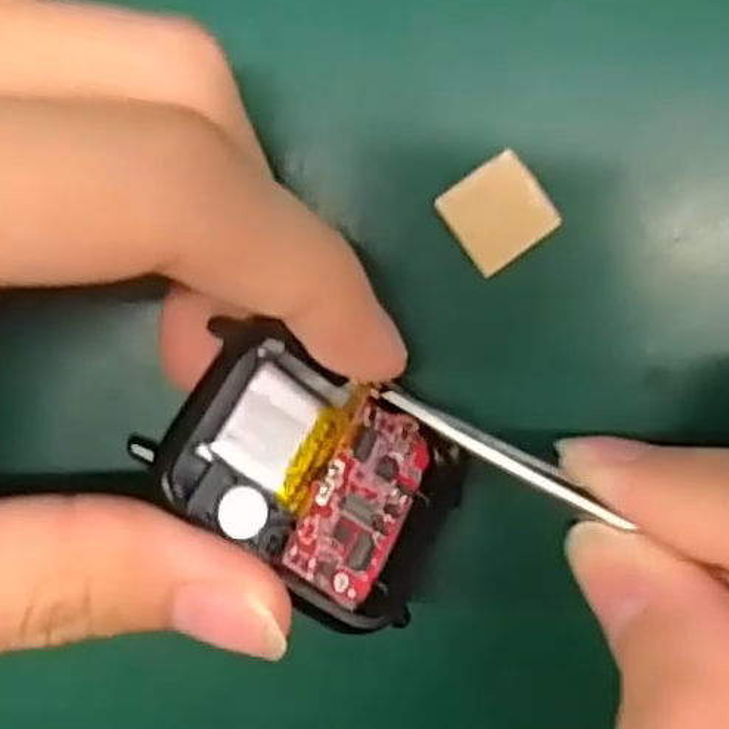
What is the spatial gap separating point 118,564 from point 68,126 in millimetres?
55

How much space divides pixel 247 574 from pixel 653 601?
5.4 cm

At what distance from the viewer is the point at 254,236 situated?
11.2cm

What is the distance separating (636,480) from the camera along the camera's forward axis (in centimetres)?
12.6

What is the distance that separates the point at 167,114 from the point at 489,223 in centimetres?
6.4

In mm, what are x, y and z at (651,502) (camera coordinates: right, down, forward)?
(38, 18, 124)

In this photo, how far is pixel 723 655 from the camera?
112 millimetres

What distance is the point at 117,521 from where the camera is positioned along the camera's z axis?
122 mm

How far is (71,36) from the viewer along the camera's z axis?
114 millimetres

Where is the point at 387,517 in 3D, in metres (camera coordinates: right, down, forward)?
(0.004, 0.024, 0.145)

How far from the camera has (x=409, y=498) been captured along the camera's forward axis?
0.484ft

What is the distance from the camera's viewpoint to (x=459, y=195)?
6.03 inches

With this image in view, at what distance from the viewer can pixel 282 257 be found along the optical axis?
11.6 cm

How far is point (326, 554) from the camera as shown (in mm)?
139

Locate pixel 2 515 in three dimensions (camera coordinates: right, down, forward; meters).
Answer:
(-0.046, 0.019, 0.120)
